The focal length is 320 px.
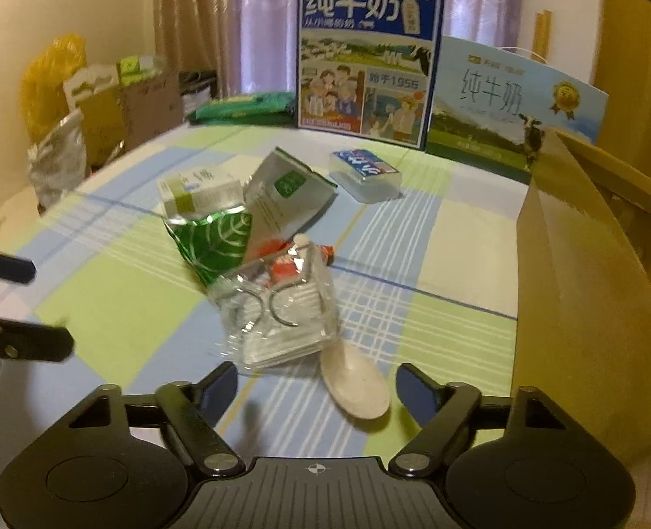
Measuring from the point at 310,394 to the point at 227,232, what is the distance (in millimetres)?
135

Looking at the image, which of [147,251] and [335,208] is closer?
[147,251]

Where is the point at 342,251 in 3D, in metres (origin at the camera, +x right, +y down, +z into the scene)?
(0.015, -0.011, 0.285)

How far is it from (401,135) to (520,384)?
43.0 centimetres

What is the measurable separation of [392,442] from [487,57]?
487 millimetres

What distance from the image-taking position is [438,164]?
0.46 meters

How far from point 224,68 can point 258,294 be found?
158.0cm

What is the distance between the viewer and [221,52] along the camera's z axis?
1.30 meters

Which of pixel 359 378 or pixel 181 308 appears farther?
pixel 181 308

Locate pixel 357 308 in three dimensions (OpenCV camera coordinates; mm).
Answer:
(23, 31, 235)

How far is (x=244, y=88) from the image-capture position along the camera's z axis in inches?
56.97

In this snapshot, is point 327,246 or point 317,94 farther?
point 317,94

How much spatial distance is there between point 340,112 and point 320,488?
54.1cm

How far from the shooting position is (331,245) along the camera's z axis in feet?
0.95

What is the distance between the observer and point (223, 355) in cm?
19.7

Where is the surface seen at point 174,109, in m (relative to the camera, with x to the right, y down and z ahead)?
(-0.632, -0.674, 1.179)

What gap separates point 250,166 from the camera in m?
0.42

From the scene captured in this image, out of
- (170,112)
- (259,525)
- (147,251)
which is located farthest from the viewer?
(170,112)

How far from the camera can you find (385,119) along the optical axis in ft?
1.59

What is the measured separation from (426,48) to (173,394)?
1.669 feet

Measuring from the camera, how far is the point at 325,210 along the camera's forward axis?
33.6 centimetres

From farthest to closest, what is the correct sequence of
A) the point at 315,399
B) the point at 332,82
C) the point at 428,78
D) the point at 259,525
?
the point at 332,82 → the point at 428,78 → the point at 315,399 → the point at 259,525

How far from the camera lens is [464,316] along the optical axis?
0.23 meters
